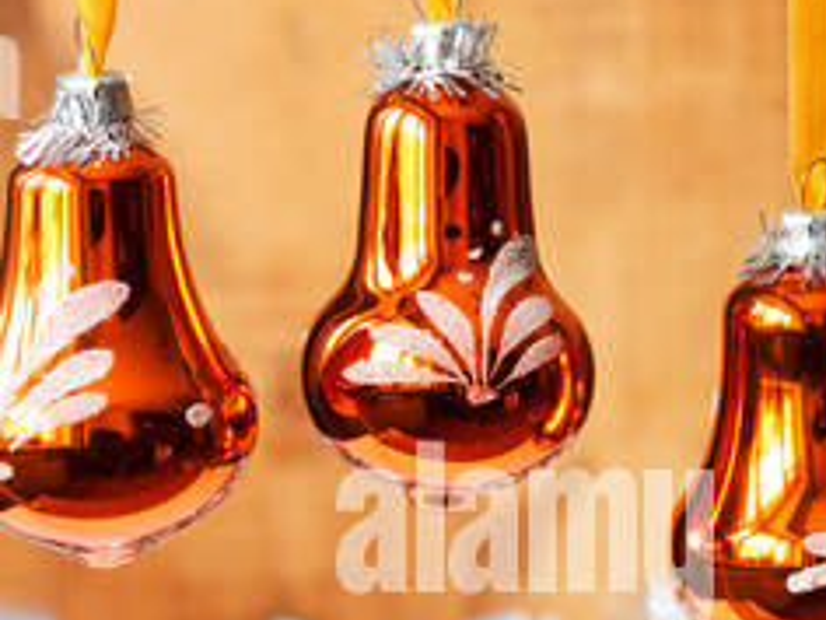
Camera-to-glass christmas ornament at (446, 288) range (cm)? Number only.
57.0

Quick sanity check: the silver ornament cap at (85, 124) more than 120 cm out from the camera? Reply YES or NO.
NO

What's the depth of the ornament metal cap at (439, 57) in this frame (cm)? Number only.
57.7

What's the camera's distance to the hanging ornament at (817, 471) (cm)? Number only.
55.9

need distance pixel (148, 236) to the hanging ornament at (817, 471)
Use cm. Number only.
11.6

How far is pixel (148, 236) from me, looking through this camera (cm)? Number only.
56.0

